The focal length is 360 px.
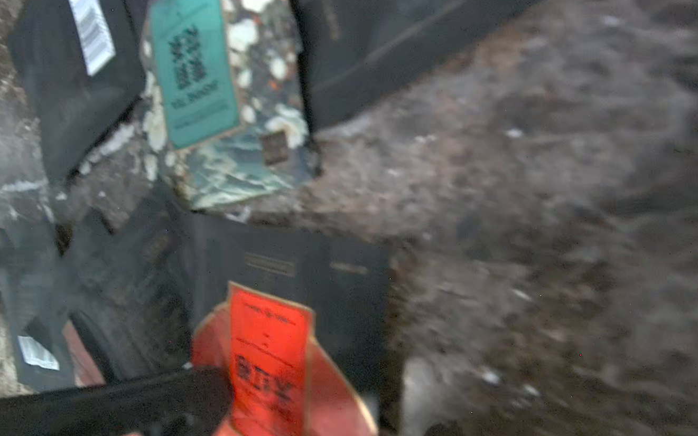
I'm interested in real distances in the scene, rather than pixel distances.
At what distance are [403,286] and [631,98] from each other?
0.192ft

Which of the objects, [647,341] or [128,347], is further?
[128,347]

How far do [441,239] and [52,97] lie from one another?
0.602 feet

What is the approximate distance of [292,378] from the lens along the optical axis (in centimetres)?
10.5

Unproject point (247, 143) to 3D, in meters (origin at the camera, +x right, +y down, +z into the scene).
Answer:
(-0.031, -0.021, 0.109)

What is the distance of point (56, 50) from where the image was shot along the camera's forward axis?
157mm

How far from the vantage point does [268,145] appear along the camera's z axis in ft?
0.35

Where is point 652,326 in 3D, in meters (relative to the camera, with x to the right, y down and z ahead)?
(0.059, 0.020, 0.073)

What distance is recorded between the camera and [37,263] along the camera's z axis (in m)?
0.17

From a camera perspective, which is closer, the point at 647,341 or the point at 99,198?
the point at 647,341

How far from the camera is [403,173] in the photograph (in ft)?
0.31

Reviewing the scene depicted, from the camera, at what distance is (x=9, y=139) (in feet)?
0.64

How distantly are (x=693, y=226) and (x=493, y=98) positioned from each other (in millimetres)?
43

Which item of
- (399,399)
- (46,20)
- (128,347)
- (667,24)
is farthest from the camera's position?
(46,20)

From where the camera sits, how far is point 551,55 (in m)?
0.08

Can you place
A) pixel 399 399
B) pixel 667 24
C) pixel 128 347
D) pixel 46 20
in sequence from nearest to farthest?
pixel 667 24
pixel 399 399
pixel 128 347
pixel 46 20

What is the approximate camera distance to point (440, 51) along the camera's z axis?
87 millimetres

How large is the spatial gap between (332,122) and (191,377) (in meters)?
0.08

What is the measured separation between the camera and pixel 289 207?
11.0 centimetres

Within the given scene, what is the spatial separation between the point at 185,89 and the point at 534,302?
0.386ft

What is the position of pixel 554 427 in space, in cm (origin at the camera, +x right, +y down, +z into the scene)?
(4.6, 4.5, 8.0)
